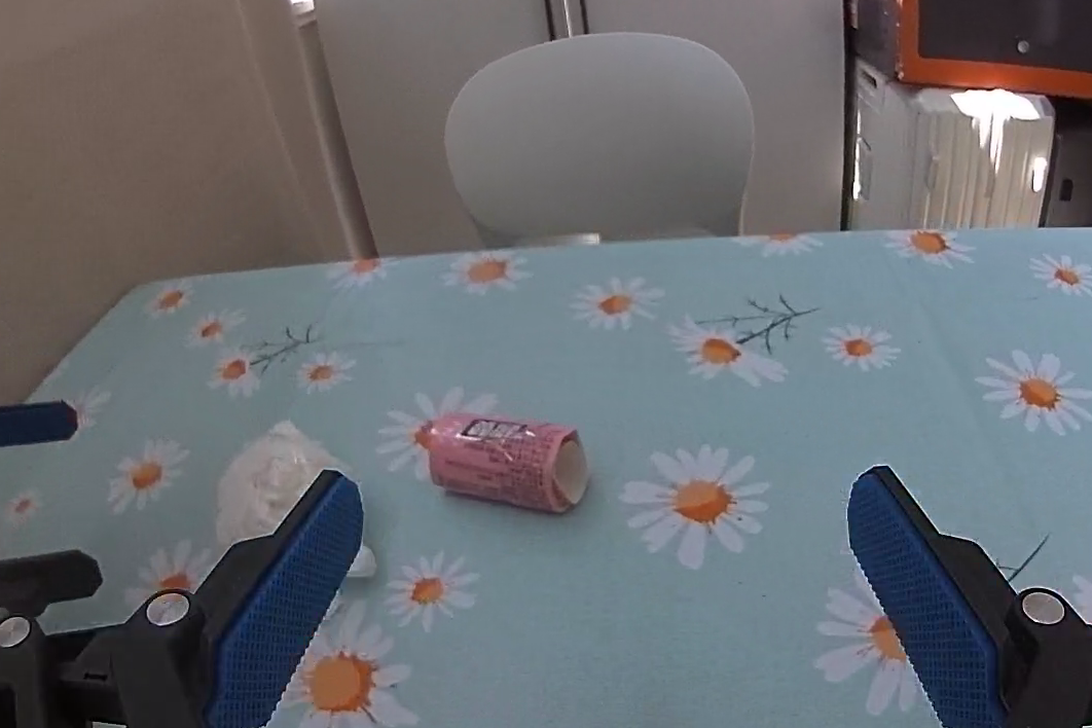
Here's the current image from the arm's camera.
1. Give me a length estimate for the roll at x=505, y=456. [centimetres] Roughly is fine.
7 cm or so.
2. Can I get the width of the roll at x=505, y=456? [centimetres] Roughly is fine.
roughly 4 cm
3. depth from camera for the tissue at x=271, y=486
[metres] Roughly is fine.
0.22 m, roughly.
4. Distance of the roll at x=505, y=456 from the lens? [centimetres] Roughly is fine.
It's 25 cm away.
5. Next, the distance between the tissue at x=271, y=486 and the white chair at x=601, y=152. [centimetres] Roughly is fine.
roughly 64 cm
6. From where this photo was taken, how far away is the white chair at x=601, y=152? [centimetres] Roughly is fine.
Maybe 79 cm.
